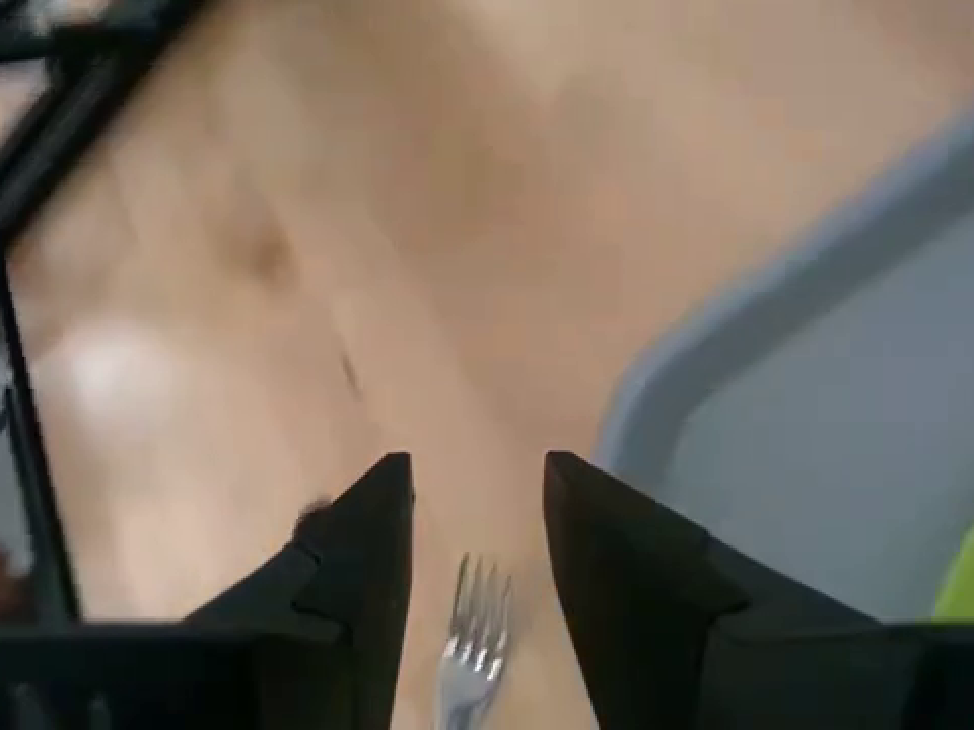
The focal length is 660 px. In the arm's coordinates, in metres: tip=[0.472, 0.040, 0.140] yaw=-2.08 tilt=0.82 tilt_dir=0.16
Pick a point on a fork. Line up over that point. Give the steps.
Fork: at (471, 670)
Spot straight below the gripper: (681, 500)
Error right in the image ≈ -0.080 m
Error up in the image ≈ -0.061 m
Image right, in the arm's axes = (cos(yaw), sin(yaw)) = (cos(-2.08), sin(-2.08)) = (-0.487, -0.873)
Image up, in the arm's axes = (-sin(yaw), cos(yaw)) = (0.873, -0.487)
Move = error right × image right + error up × image up = -0.080 × (-0.487, -0.873) + (-0.061) × (0.873, -0.487) = (-0.014, 0.100) m
New position = tip + move = (0.472, 0.040) + (-0.014, 0.100) = (0.458, 0.140) m
Length of the move = √((-0.014)² + 0.100²) = 0.101 m
Lined up before moving (within 0.02 m)? 0.101 ≥ 0.02, so no
